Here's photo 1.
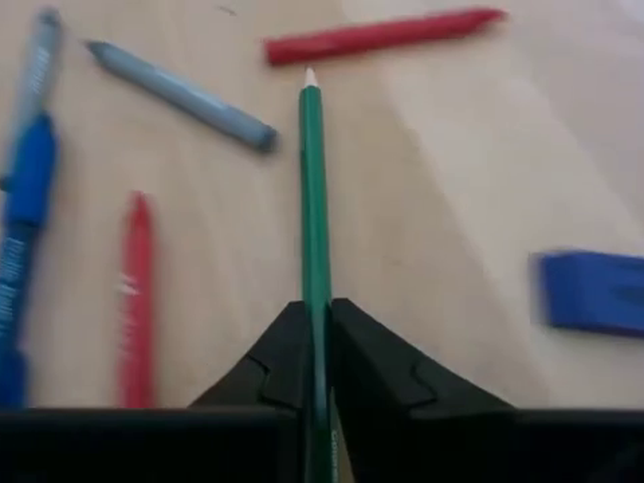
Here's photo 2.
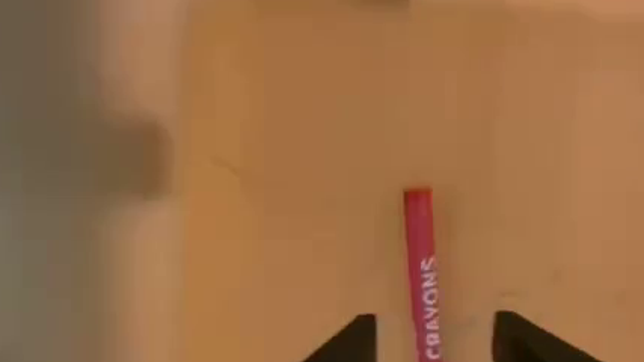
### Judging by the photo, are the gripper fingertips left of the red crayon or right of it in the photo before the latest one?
Right.

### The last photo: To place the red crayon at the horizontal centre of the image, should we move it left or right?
Left.

